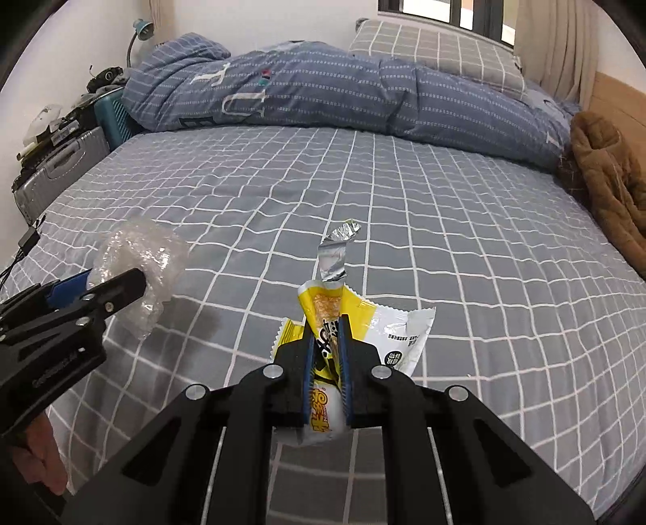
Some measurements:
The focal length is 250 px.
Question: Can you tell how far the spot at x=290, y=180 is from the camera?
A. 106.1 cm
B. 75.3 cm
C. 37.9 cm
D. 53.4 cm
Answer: C

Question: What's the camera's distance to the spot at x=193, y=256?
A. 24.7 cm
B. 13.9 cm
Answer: A

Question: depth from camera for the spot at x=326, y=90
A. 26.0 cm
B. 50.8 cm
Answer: B

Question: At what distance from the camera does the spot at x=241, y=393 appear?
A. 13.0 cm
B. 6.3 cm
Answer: B

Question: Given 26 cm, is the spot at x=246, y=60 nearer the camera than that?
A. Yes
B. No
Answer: B

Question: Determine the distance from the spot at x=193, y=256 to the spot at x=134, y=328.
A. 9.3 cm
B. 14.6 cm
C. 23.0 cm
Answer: B

